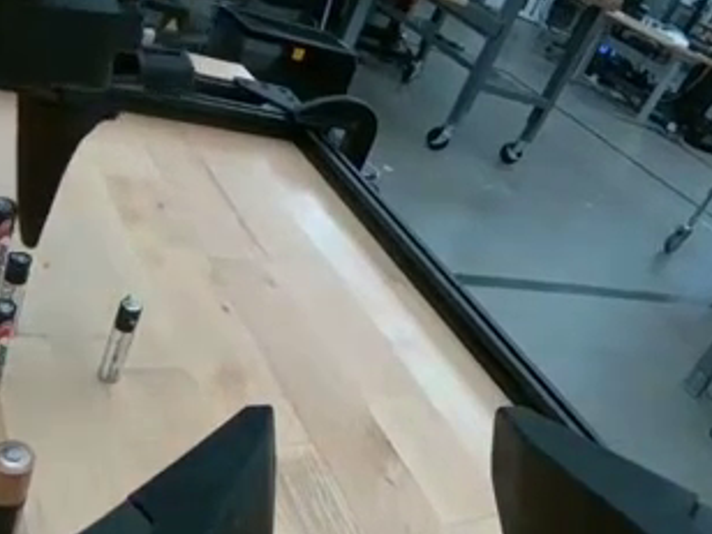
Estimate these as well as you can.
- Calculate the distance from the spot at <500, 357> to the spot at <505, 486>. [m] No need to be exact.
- That's roughly 0.36 m.
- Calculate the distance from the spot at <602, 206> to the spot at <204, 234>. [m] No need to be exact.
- That's roughly 3.33 m.
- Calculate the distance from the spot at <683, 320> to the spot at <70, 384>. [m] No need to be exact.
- That's roughly 2.79 m.
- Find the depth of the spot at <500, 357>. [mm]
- 456 mm from the camera.
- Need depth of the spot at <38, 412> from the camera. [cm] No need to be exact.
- The spot at <38, 412> sits about 29 cm away.
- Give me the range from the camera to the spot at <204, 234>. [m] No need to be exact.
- 0.46 m, roughly.
